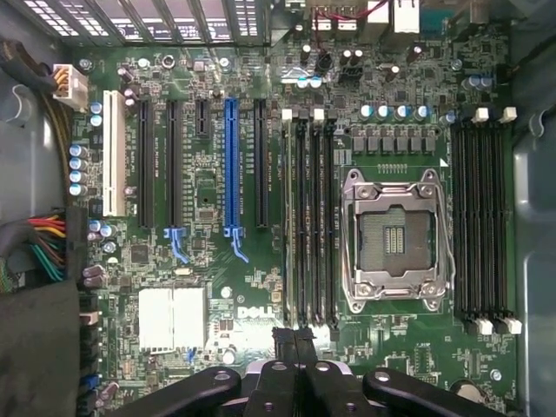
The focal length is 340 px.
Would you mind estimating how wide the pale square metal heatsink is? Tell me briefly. Best guess: 1.8 inches.
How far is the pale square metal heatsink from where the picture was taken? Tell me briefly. Roughly 9.3 inches from the viewpoint.
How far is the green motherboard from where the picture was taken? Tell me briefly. Close to 9.8 inches.
